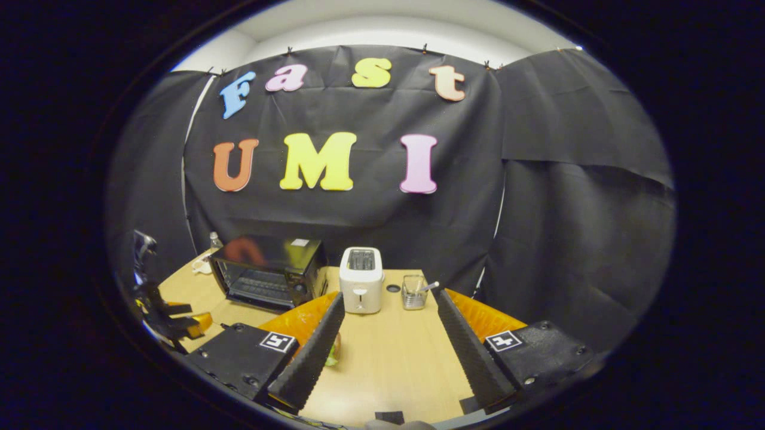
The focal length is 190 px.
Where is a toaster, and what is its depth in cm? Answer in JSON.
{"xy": [362, 275], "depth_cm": 51.5}
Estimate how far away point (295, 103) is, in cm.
72.3
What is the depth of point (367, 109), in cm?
76.8
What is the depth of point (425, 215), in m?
0.883
